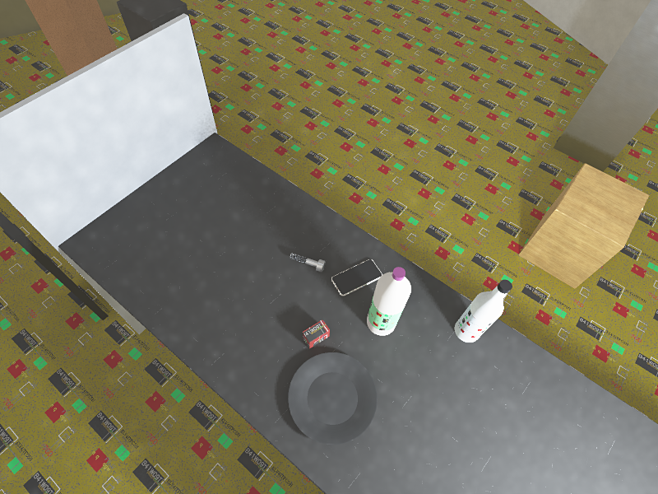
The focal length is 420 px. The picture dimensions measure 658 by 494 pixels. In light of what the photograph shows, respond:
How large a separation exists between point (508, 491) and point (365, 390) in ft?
1.384

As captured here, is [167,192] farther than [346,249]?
Yes

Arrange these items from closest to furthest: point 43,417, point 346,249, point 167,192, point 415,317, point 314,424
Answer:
point 314,424 → point 415,317 → point 346,249 → point 167,192 → point 43,417

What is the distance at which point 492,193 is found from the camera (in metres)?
2.598

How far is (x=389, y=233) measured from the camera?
2414 millimetres

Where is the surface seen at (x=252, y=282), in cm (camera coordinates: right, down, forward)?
(-24.0, 11.3, 133.5)

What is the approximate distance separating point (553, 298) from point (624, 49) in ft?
4.402

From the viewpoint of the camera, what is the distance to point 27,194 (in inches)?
47.25

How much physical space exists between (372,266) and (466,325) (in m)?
0.345

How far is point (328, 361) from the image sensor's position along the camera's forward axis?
1.197 m

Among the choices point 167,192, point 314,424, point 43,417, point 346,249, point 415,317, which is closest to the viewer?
point 314,424

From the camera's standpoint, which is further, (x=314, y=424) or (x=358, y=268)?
(x=358, y=268)

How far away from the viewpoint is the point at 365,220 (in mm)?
2457

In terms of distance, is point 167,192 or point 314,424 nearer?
point 314,424

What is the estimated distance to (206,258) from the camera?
1377 millimetres

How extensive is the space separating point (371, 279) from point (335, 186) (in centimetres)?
132.6

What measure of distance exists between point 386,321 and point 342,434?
1.029ft

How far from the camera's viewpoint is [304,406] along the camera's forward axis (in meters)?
1.138

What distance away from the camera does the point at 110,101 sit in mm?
1246

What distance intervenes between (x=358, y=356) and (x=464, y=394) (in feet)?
1.016

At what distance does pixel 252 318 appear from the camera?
1273 mm

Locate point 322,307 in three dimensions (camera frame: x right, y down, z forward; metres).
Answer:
(-0.021, 0.185, 1.299)

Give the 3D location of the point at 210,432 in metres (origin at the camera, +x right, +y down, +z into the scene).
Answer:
(-0.513, 0.801, 1.831)
